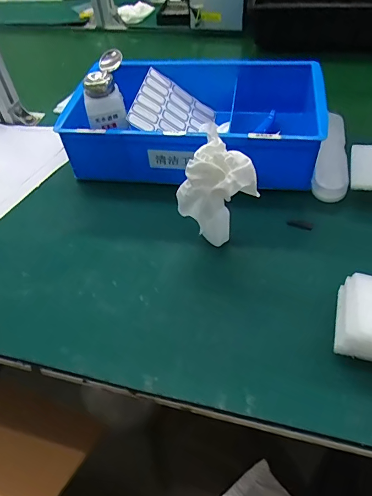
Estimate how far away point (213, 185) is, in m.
0.394
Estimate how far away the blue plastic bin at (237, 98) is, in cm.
54.6
